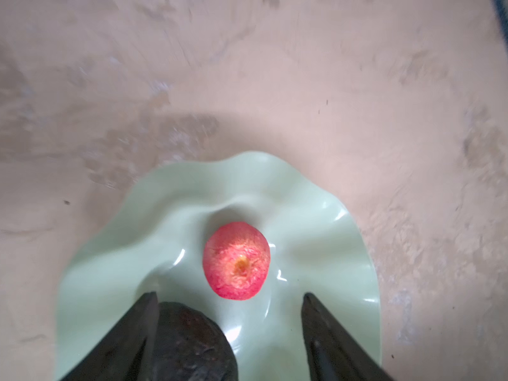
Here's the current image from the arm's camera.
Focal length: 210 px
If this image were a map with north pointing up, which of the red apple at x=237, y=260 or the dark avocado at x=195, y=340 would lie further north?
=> the red apple
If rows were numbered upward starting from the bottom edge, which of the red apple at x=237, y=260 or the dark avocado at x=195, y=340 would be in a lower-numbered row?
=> the dark avocado
